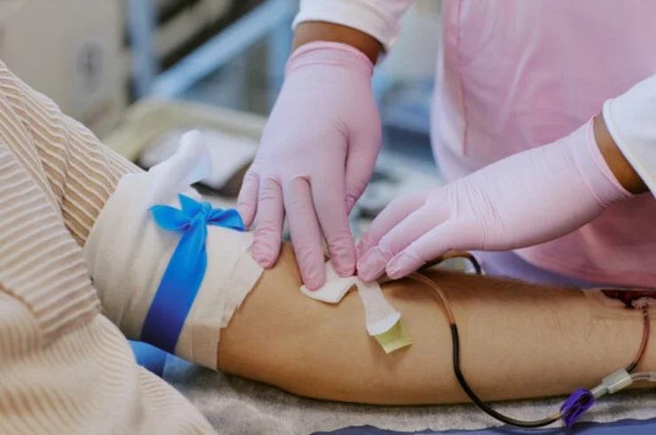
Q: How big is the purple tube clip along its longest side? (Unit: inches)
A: 1 in
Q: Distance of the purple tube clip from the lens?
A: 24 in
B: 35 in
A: B
